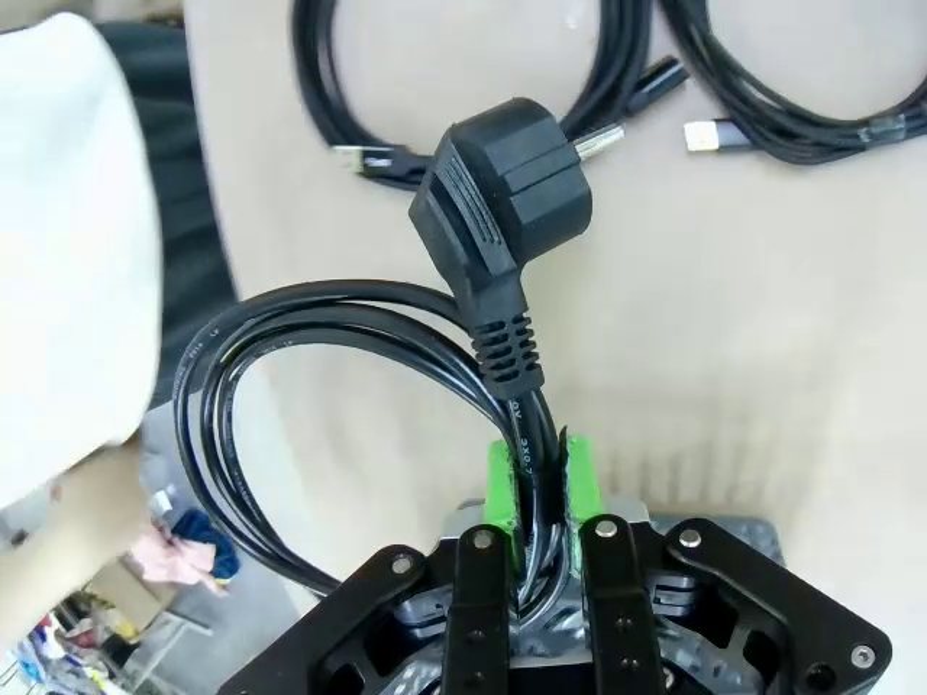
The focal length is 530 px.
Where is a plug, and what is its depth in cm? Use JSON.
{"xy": [503, 194], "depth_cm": 10.8}
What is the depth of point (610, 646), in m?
0.074
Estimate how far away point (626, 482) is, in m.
0.278
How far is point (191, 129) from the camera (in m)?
0.287
